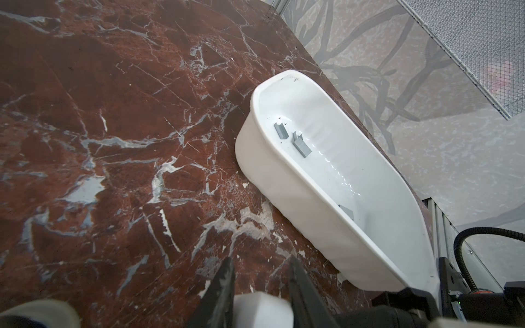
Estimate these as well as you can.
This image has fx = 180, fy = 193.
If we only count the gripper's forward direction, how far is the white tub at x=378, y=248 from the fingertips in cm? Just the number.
3.9

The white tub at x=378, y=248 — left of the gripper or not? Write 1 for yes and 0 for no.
0

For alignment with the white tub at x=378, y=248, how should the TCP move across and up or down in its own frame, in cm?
right: 9.3, then down: 3.4

